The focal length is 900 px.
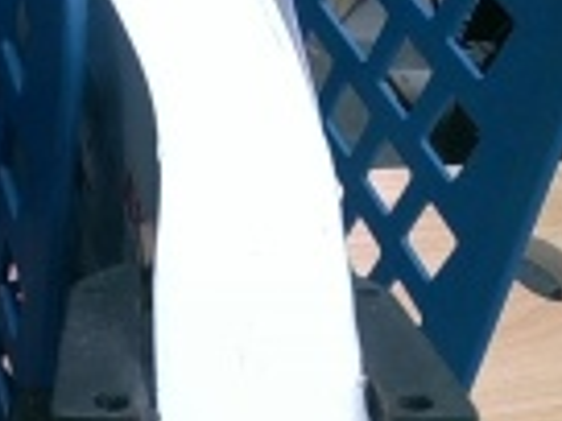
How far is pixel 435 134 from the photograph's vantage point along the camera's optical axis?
195 millimetres

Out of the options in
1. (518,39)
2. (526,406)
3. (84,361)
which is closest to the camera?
(84,361)

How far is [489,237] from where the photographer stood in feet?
0.54

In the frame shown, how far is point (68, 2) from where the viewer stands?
91 millimetres

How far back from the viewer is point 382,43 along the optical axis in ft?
0.62

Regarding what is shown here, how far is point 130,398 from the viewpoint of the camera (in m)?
0.08

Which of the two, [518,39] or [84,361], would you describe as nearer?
[84,361]

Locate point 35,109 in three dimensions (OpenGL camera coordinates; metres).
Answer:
(-0.027, 0.011, -0.096)

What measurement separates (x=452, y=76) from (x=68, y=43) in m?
0.09

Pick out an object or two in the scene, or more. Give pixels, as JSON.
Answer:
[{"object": "magazine", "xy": [229, 307]}]

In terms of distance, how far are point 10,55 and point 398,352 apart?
5.9 centimetres

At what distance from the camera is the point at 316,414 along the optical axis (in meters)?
0.08

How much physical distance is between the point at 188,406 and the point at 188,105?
36mm

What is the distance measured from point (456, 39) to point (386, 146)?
29mm

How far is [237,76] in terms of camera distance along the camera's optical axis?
106 mm

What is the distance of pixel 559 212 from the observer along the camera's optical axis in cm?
58.7

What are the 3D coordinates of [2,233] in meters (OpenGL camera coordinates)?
(-0.045, -0.004, -0.139)
